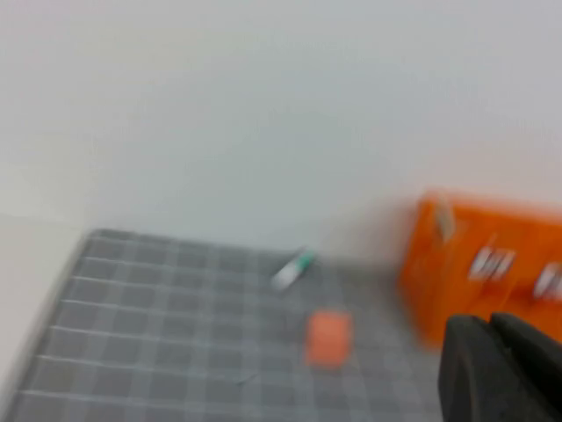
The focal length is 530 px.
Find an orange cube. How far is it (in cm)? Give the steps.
Position in the image: (330, 330)
Edges: (327, 366), (330, 311)
Span in pixels = √((330 - 327)² + (366 - 311)²) = 55 px
Real span ≈ 5.4 cm
Distance = focal length × real span / span in pixels = 530 × 5.4 / 55 = 52.0 cm
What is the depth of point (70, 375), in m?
0.485
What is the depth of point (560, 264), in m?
0.596
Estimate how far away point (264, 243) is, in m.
0.693
